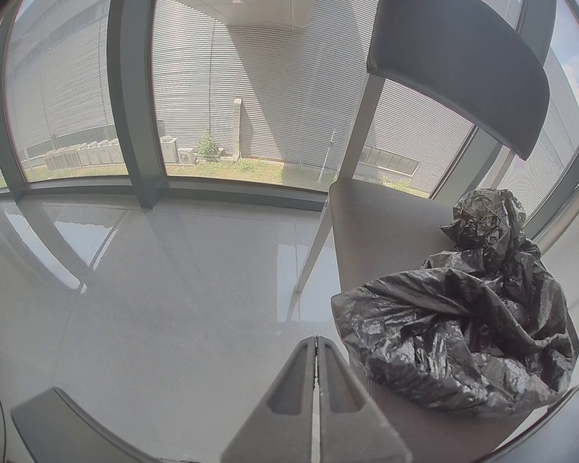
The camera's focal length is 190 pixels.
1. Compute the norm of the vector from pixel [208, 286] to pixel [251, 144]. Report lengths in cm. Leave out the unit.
57.6
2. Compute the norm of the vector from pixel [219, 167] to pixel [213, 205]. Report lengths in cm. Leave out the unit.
17.2
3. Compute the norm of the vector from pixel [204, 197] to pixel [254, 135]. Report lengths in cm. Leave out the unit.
35.5
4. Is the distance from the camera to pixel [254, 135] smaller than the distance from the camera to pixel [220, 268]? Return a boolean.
false
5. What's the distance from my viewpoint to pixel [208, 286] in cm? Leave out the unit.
57.4
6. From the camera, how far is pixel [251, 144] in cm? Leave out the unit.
76.1
